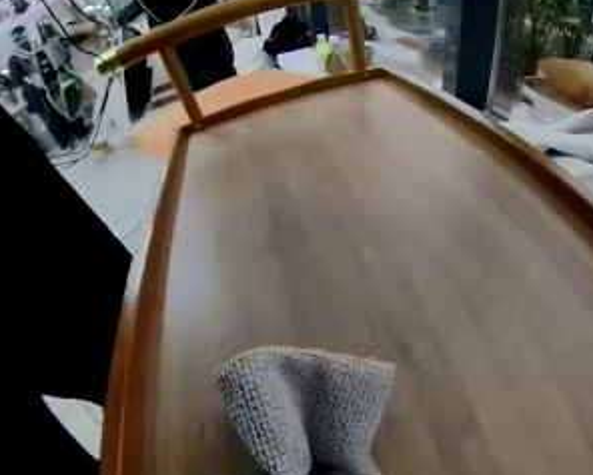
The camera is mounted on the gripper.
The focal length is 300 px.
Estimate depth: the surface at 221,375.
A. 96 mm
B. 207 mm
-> A
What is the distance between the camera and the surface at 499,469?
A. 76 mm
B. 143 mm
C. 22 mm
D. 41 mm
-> A
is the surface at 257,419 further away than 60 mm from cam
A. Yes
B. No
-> A
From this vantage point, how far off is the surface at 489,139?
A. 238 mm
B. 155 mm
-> A
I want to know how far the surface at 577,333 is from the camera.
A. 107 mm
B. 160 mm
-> A
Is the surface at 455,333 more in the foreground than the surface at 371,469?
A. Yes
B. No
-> B
